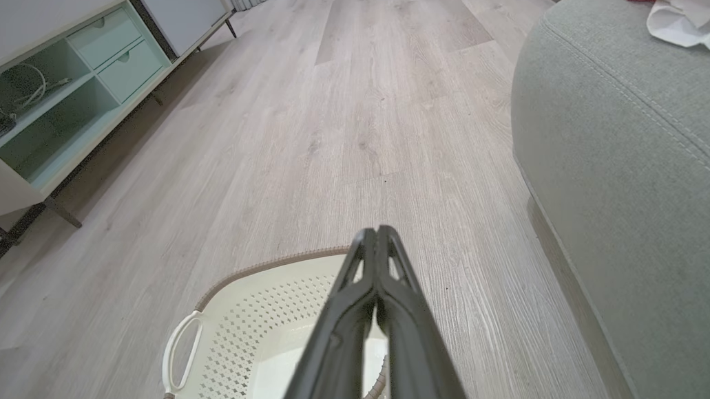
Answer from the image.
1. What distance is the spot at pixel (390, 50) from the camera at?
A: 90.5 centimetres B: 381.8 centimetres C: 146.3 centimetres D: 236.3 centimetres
C
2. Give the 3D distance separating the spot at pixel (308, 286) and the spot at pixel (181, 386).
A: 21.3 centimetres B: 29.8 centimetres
A
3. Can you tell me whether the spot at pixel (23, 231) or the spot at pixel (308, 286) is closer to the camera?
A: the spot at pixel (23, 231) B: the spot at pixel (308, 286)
B
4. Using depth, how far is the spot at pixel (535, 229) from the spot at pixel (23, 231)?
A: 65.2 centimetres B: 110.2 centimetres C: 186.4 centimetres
C
